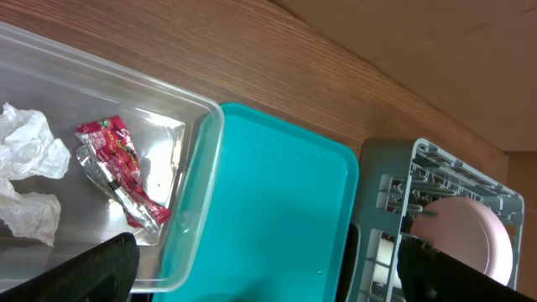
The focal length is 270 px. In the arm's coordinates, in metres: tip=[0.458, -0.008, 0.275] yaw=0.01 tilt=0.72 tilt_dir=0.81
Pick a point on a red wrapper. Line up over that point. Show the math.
Red wrapper: pixel (106, 132)
Where the gripper would land: (149, 184)
Error right in the image: about -0.047 m
Error up in the image: about 0.057 m
Image right, in the arm's axes = (cos(yaw), sin(yaw)) = (cos(0.01), sin(0.01)) = (1.000, 0.010)
Image up, in the arm's axes = (-sin(yaw), cos(yaw)) = (-0.010, 1.000)
Move = error right * image right + error up * image up = -0.047 * (1.000, 0.010) + 0.057 * (-0.010, 1.000) = (-0.048, 0.057) m
New position = tip + move = (0.458, -0.008) + (-0.048, 0.057) = (0.410, 0.049) m
Distance to move = sqrt((-0.048)^2 + 0.057^2) = 0.075 m
Lined up already (within 0.02 m)? 0.075 >= 0.02, so no
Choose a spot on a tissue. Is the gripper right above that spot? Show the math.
Tissue: pixel (34, 154)
Where the gripper would land: (149, 184)
Error right in the image: about -0.108 m
Error up in the image: about 0.033 m
Image right, in the arm's axes = (cos(yaw), sin(yaw)) = (cos(0.01), sin(0.01)) = (1.000, 0.010)
Image up, in the arm's axes = (-sin(yaw), cos(yaw)) = (-0.010, 1.000)
Move = error right * image right + error up * image up = -0.108 * (1.000, 0.010) + 0.033 * (-0.010, 1.000) = (-0.108, 0.032) m
New position = tip + move = (0.458, -0.008) + (-0.108, 0.032) = (0.350, 0.024) m
Distance to move = sqrt((-0.108)^2 + 0.032^2) = 0.113 m
Lined up (within 0.02 m)? 0.113 >= 0.02, so no
